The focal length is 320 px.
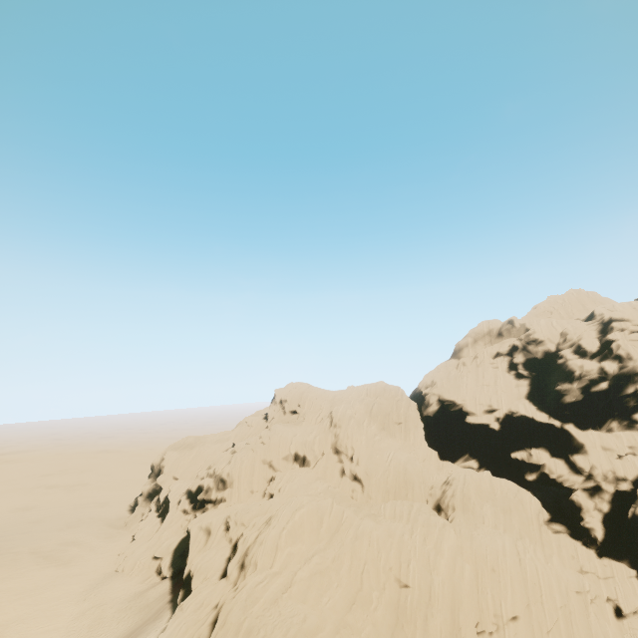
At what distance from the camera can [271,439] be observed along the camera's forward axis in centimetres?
5084

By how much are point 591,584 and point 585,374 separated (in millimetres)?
26249

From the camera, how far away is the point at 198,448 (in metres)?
72.2

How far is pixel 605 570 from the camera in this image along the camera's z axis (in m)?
38.7

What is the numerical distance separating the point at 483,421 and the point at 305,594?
138 feet

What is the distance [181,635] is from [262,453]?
25.0 meters

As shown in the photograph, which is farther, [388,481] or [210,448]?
[210,448]

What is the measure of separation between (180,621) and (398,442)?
1513 inches

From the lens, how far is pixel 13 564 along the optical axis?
44.2 metres

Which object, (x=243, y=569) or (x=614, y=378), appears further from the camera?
(x=614, y=378)

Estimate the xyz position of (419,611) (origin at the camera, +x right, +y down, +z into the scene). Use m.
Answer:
(8.99, 26.24, 28.61)

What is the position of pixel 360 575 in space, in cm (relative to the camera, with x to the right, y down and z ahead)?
(387, 2401, 2984)

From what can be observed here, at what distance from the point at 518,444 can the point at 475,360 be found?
1764 centimetres

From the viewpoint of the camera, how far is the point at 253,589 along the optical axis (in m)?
25.6

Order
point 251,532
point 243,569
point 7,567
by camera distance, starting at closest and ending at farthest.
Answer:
point 243,569 < point 251,532 < point 7,567

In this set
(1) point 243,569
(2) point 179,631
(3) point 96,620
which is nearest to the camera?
(2) point 179,631

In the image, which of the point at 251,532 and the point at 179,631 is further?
the point at 251,532

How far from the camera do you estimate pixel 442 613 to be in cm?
2853

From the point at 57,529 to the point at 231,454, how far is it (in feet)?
133

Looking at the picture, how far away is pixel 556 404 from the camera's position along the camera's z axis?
4947 centimetres

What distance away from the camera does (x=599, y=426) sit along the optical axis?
46188mm

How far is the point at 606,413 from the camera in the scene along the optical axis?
4597cm

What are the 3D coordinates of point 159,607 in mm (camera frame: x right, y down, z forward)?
(-18088, 32625, 36062)
